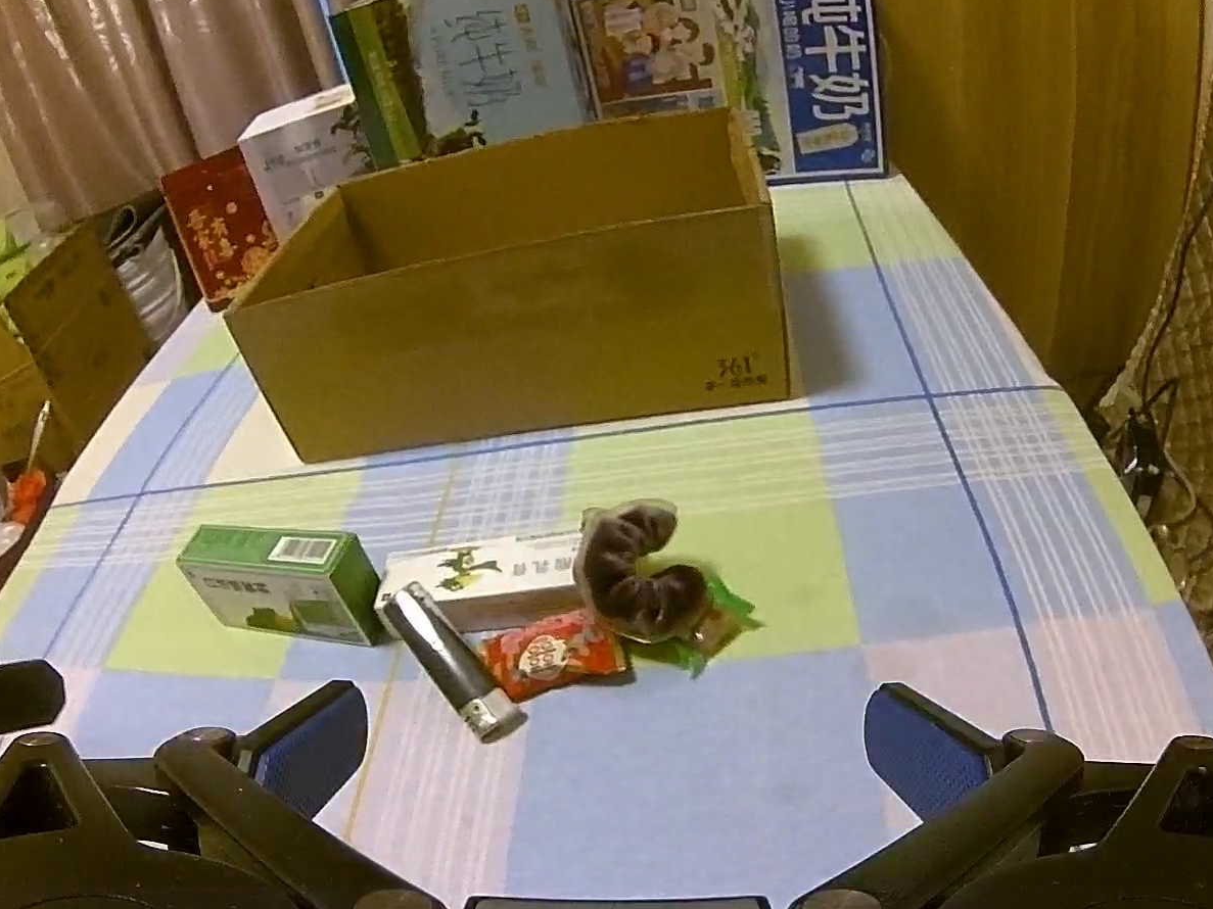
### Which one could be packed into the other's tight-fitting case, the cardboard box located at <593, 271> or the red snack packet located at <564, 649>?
the red snack packet

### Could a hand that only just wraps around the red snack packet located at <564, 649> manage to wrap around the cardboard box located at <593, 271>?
no

